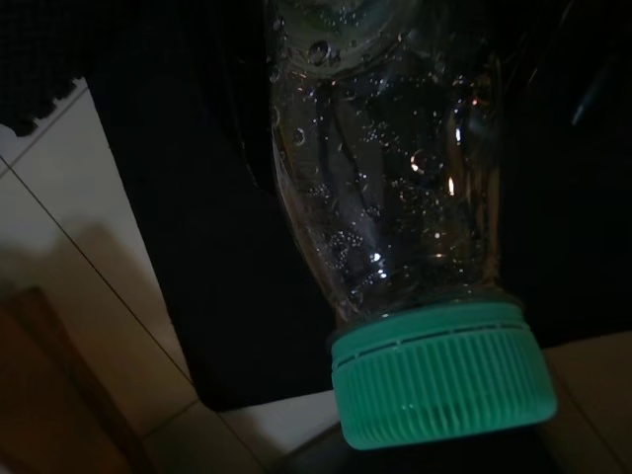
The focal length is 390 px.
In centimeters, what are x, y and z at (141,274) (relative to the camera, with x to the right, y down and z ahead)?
(-35.6, 6.3, 79.0)

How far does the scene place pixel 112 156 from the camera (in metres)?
0.742

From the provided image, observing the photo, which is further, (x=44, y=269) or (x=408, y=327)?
(x=44, y=269)

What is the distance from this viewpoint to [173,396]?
2.730 ft

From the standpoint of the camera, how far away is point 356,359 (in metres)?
0.065

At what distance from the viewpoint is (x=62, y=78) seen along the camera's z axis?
0.699 m

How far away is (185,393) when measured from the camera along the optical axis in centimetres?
82.8

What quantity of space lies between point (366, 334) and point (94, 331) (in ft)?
3.027

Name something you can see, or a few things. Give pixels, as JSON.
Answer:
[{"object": "clear plastic bottle", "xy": [385, 197]}, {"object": "green cap", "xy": [439, 375]}]

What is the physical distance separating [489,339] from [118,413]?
3.184ft

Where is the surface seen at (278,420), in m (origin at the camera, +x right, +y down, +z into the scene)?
(-0.081, 0.371, 0.815)

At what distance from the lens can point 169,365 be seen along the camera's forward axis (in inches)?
32.29

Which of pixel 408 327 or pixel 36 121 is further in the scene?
pixel 36 121

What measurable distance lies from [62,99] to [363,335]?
2.865ft

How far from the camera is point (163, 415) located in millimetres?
843

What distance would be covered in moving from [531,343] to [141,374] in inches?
35.85

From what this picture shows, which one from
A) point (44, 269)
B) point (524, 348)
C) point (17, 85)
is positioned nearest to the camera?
point (524, 348)

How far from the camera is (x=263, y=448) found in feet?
2.731
